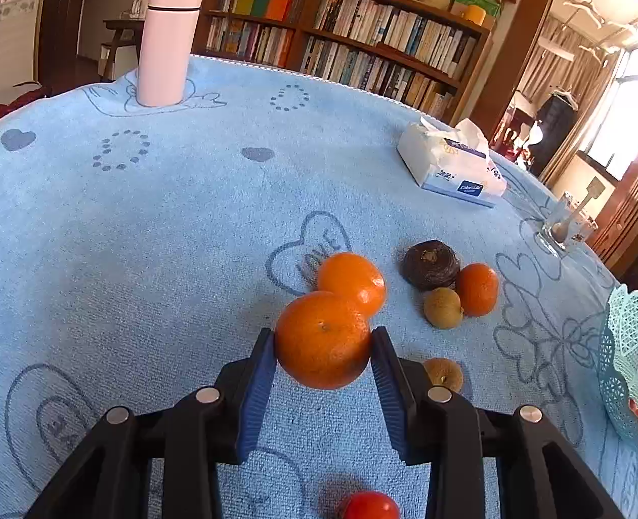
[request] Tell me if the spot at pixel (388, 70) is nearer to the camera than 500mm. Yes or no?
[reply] no
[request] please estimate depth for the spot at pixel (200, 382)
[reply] The range from the camera to the spot at pixel (200, 382) is 131mm.
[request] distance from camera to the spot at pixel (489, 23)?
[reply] Looking through the camera, the spot at pixel (489, 23) is about 817mm away.
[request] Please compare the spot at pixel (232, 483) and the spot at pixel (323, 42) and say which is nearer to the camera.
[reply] When the spot at pixel (232, 483) and the spot at pixel (323, 42) are compared by distance to the camera, the closer is the spot at pixel (232, 483).
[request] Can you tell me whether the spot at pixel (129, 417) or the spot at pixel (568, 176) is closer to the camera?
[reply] Of the two, the spot at pixel (129, 417) and the spot at pixel (568, 176), the one nearest the camera is the spot at pixel (129, 417).
